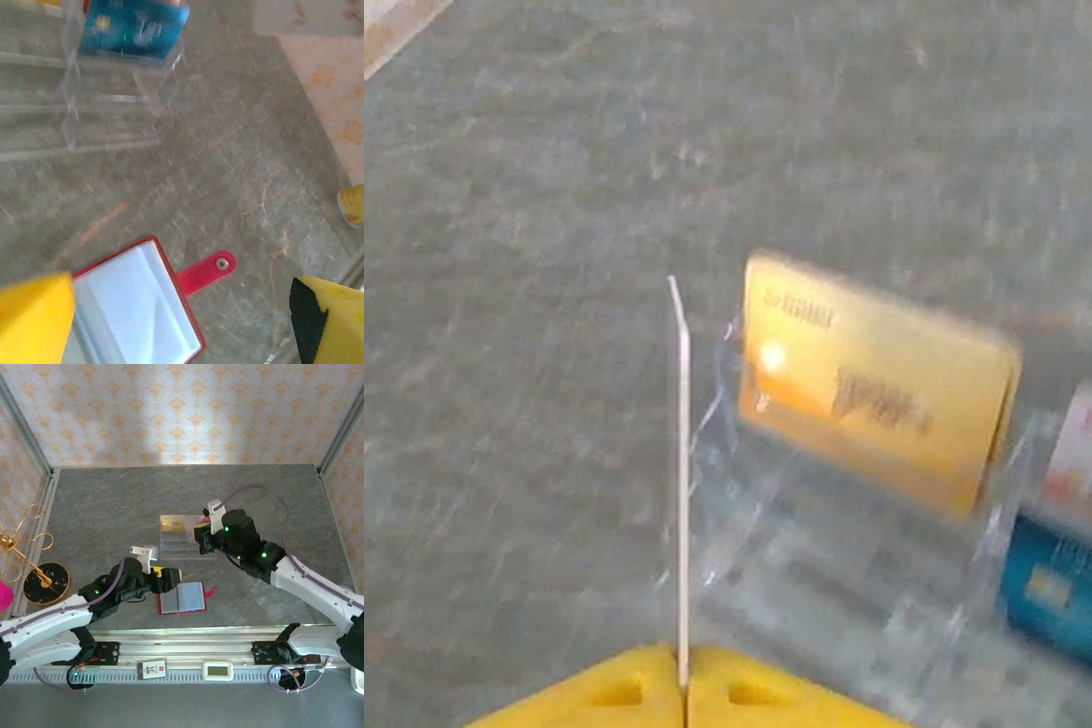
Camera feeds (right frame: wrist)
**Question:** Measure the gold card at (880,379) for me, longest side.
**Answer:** 8.8 centimeters

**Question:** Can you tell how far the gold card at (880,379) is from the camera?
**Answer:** 26.9 centimeters

